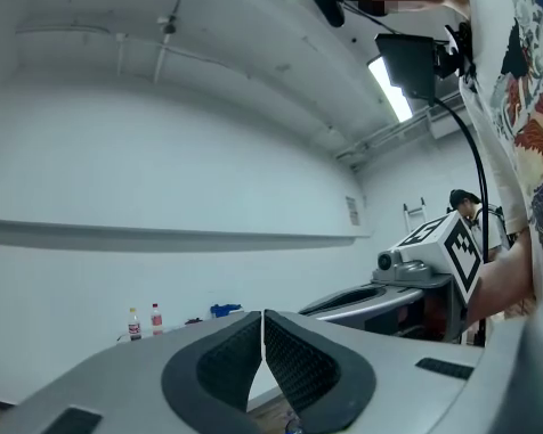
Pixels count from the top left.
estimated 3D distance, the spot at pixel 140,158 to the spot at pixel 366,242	3890 millimetres
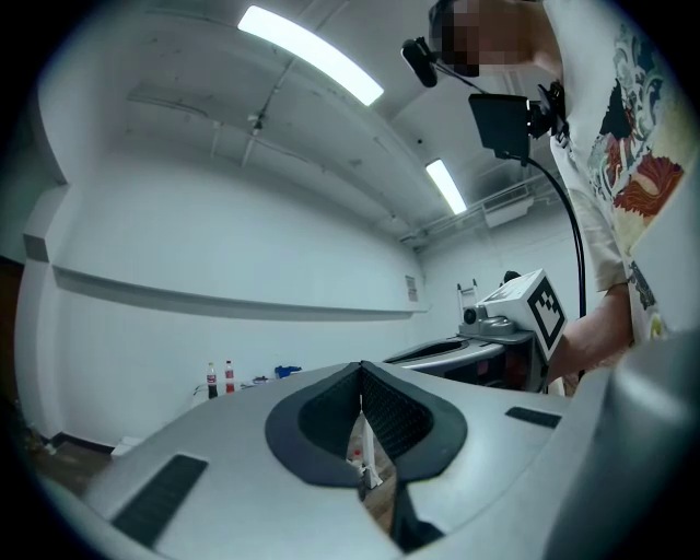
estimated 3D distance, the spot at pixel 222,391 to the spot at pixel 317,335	1140 millimetres
